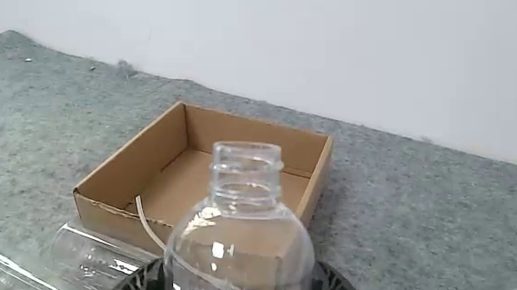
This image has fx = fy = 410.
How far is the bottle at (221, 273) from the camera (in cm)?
11.8
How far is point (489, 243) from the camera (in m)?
0.333
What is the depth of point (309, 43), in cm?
45.2
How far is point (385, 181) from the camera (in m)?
0.394
